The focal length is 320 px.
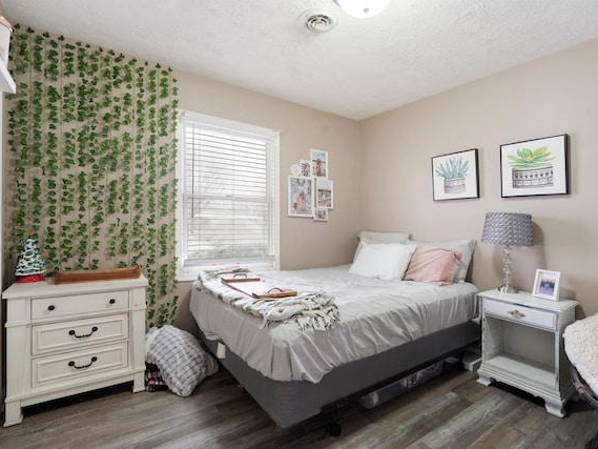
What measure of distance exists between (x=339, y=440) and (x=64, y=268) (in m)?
2.22

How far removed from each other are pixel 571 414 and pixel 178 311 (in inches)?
115

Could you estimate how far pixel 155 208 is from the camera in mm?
2712

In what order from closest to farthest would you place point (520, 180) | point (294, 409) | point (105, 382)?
point (294, 409), point (105, 382), point (520, 180)

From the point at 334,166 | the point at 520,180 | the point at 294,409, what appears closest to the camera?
the point at 294,409

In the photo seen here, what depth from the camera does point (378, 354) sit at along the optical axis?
1.95 meters

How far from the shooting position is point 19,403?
1.86 metres

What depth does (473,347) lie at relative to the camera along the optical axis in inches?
108

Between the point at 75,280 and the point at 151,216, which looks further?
the point at 151,216

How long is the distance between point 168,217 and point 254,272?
0.95 meters

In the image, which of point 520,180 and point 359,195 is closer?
point 520,180

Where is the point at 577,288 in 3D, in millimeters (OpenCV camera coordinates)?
(2050, 472, 2275)

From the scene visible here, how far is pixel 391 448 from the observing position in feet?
5.39

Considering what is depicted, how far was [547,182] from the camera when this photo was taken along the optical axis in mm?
2409

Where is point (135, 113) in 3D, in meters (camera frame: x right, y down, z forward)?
(-1.35, -0.92, 2.65)

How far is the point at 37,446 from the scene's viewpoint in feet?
5.50

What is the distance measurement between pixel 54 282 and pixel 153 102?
5.19 feet

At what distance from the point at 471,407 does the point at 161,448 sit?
1864 millimetres

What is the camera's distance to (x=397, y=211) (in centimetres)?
359

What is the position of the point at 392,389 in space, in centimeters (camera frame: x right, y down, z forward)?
(62, 109, 208)

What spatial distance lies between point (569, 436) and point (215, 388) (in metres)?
2.16

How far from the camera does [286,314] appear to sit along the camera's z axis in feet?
5.31

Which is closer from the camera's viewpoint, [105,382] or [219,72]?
[105,382]
